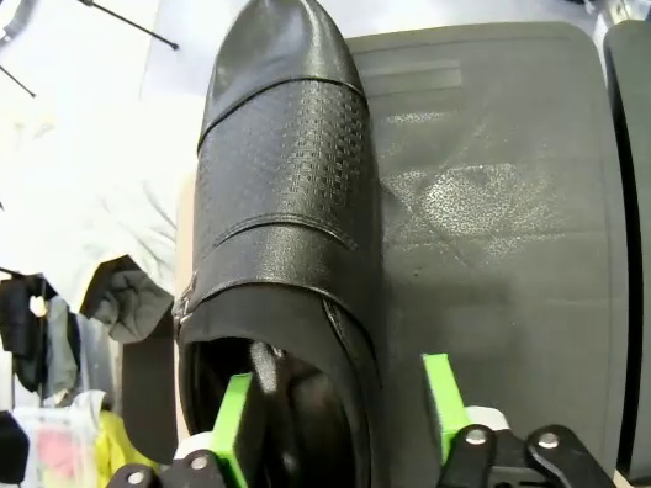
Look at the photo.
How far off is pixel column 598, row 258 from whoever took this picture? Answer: about 0.184 metres
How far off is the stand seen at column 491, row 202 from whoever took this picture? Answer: about 0.198 metres
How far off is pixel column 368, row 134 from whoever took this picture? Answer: about 0.186 metres
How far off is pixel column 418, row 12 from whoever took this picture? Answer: about 1.408 metres
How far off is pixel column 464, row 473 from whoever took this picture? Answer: about 0.086 metres
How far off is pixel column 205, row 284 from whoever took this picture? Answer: about 0.148 metres
